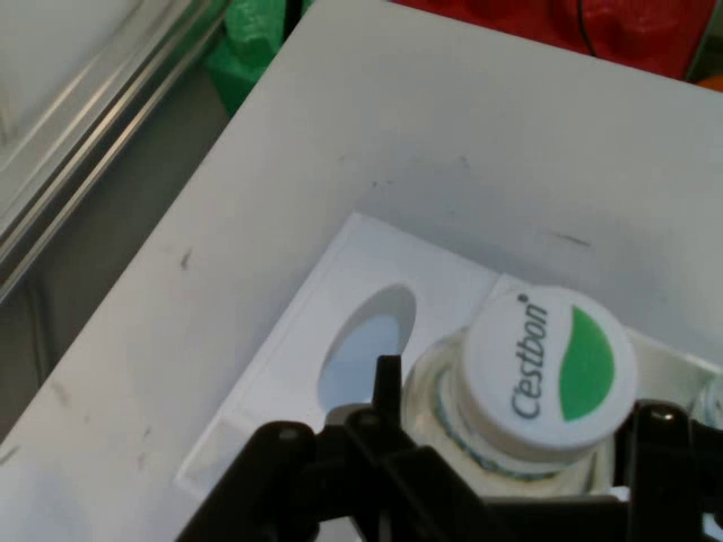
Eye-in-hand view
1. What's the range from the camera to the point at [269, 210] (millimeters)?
Around 538 millimeters.
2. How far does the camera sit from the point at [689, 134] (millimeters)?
Around 520 millimeters.
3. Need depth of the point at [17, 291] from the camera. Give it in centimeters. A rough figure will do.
Around 63 centimeters.
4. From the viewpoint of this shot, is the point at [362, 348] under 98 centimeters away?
Yes.
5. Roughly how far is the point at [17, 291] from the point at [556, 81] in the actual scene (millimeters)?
Around 507 millimeters.
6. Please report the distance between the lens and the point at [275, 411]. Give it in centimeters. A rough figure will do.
Around 38 centimeters.
